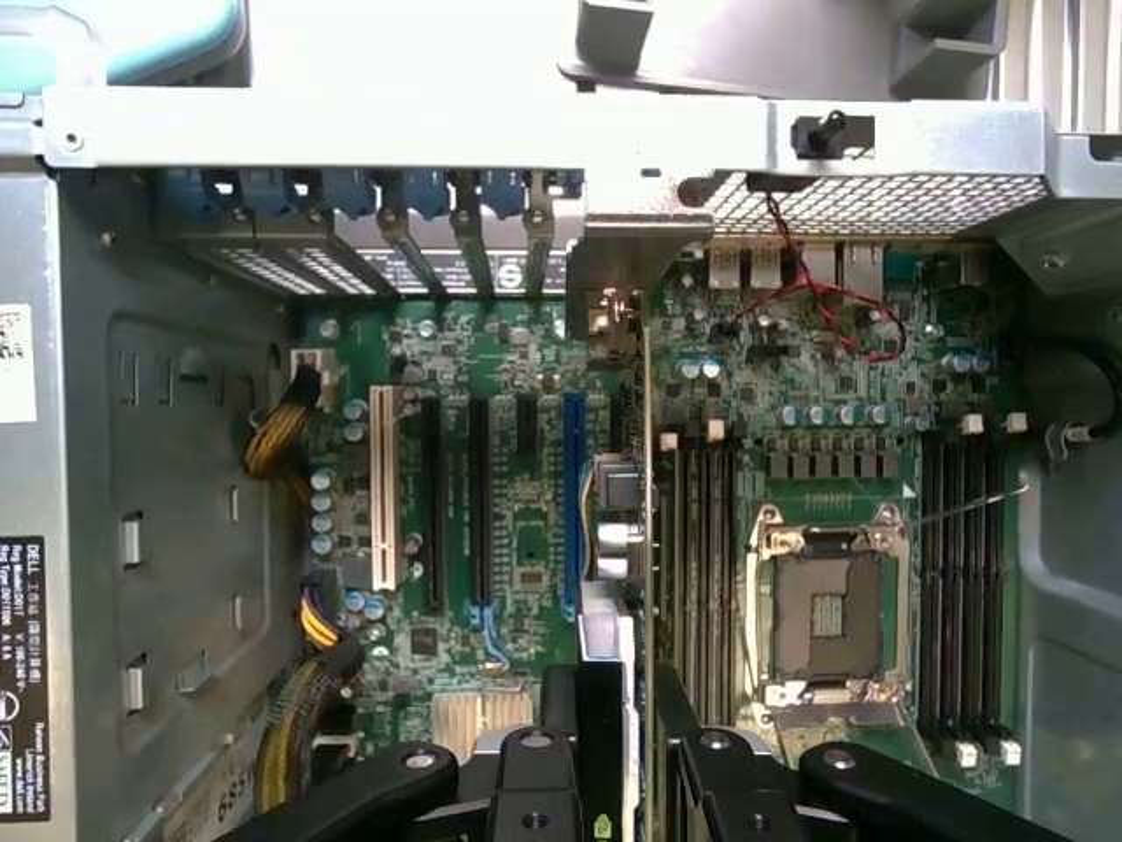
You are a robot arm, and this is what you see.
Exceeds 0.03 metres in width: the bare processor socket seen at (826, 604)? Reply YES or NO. YES
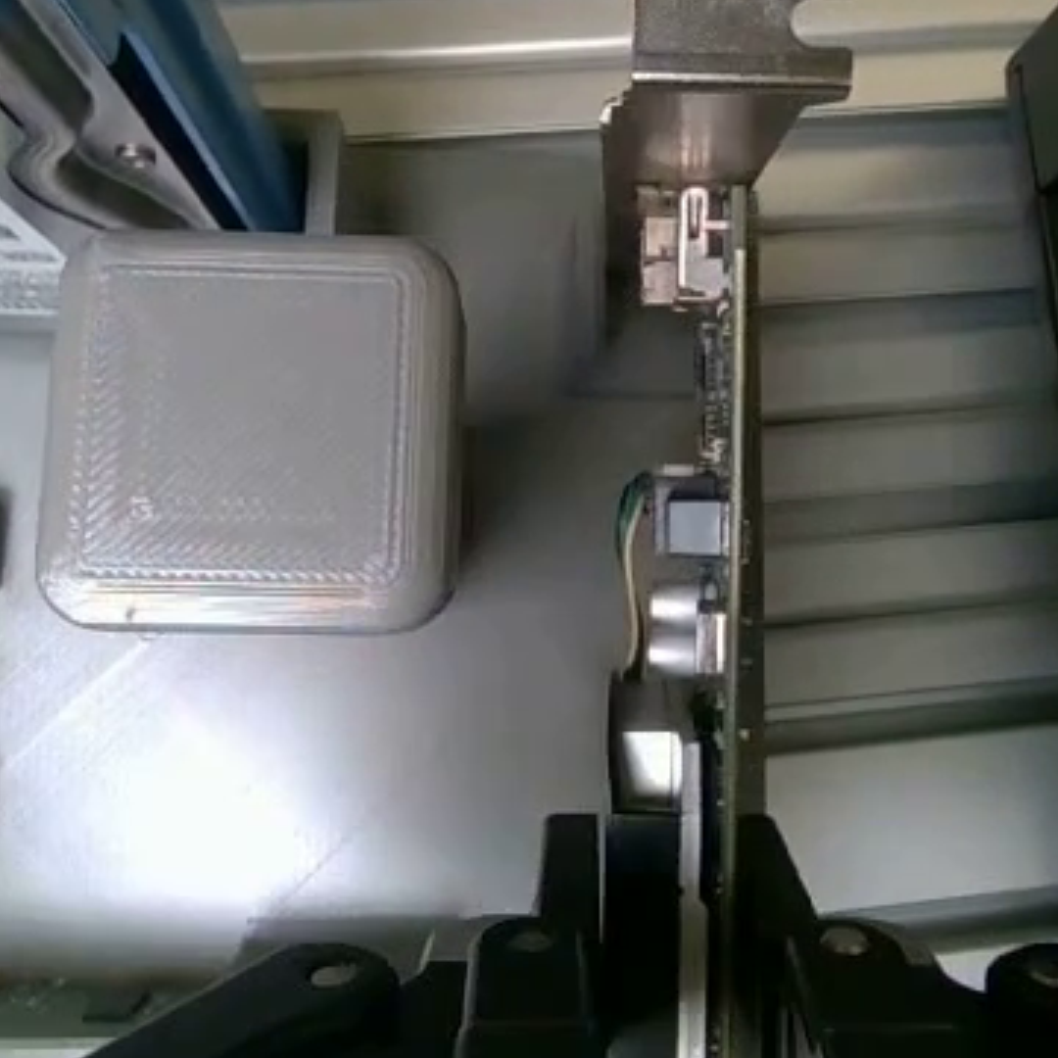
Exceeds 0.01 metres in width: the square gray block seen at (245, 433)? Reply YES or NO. YES
